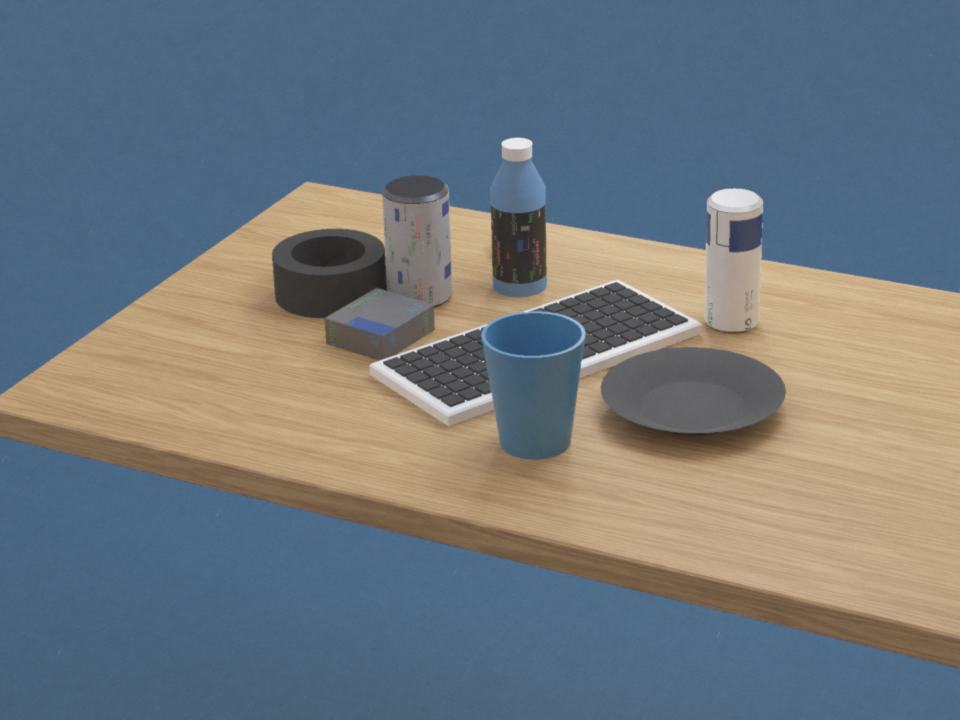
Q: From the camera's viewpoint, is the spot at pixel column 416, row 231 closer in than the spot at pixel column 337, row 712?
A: Yes.
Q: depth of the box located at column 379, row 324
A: ~2.12 m.
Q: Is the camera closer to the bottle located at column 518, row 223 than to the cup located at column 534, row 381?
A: No.
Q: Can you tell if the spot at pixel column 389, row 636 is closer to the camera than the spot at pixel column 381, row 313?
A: No.
